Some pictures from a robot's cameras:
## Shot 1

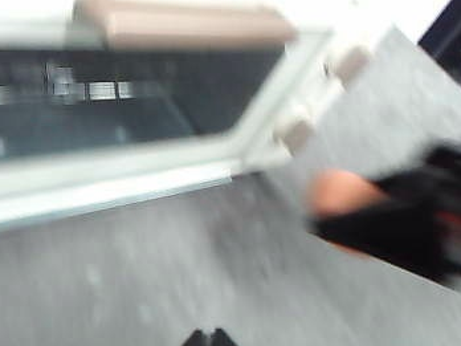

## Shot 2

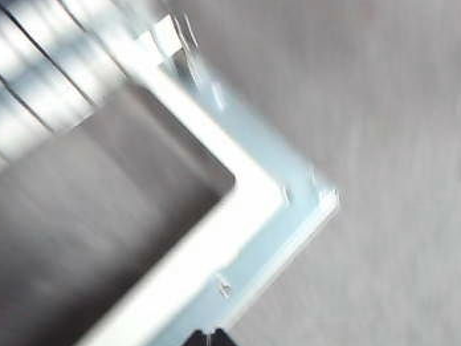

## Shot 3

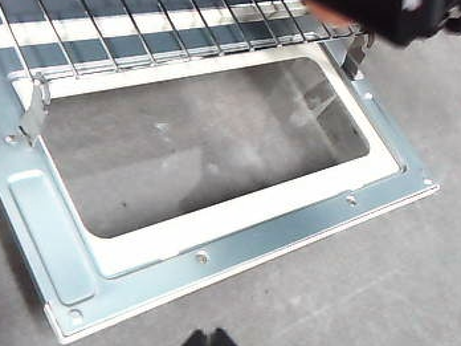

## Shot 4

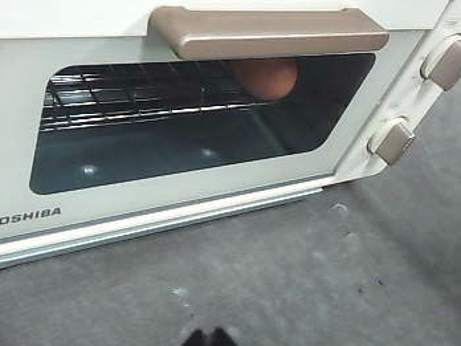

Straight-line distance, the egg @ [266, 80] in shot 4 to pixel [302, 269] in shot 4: 167 mm.
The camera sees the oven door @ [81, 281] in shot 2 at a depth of 322 mm.
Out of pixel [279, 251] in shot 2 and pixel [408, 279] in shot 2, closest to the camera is pixel [279, 251] in shot 2.
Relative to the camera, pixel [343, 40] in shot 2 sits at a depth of 453 mm.
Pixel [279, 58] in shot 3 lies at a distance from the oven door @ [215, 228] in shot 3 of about 203 mm.
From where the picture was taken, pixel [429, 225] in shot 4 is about 563 mm away.
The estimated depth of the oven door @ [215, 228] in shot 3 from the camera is 342 mm.
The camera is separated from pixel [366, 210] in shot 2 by 398 mm.
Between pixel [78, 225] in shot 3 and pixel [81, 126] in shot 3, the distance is 101 mm.
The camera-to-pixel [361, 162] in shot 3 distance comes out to 449 mm.
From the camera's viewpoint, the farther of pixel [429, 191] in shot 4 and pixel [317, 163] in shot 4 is pixel [429, 191] in shot 4.
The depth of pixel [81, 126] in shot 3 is 384 mm.
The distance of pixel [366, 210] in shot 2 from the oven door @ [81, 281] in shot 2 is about 189 mm.
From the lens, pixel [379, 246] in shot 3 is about 450 mm away.
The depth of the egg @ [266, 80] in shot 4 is 368 mm.
